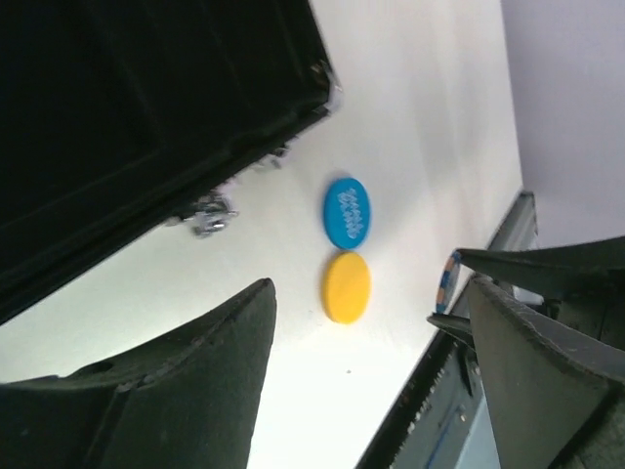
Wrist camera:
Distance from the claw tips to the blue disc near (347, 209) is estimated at 145 millimetres.
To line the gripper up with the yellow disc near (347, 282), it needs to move 18 millimetres left.
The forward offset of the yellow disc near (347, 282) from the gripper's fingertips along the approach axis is 79 millimetres.
